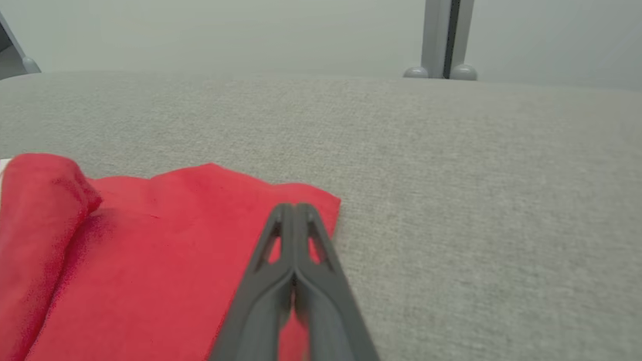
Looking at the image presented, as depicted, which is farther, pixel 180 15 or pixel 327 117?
pixel 180 15

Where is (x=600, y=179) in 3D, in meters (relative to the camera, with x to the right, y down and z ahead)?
(0.148, 0.000, 0.207)

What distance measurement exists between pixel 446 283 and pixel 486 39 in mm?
516

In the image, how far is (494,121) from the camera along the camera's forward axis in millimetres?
266

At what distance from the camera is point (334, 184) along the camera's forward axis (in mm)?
220

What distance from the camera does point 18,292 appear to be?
0.383 feet

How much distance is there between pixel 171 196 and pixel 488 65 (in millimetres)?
560

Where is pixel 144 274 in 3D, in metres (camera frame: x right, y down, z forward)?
(-0.066, 0.035, 0.137)

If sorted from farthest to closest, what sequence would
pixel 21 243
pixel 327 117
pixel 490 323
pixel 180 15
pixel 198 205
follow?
pixel 180 15
pixel 327 117
pixel 198 205
pixel 490 323
pixel 21 243

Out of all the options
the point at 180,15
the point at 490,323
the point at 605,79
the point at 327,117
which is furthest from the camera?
the point at 180,15

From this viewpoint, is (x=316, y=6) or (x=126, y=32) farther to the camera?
(x=126, y=32)

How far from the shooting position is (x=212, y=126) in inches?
11.45

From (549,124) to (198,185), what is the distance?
0.746ft

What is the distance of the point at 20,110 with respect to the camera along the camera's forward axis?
374 millimetres

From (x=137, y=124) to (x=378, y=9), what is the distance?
0.42 metres

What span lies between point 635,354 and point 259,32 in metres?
0.65

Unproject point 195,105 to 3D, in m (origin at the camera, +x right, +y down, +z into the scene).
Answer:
(-0.111, -0.066, 0.328)

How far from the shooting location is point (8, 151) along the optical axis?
11.76 inches

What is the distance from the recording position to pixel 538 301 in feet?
0.51

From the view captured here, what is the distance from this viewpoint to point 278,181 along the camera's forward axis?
227 millimetres

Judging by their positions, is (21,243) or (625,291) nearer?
(21,243)

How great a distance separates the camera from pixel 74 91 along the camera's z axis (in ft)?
1.33
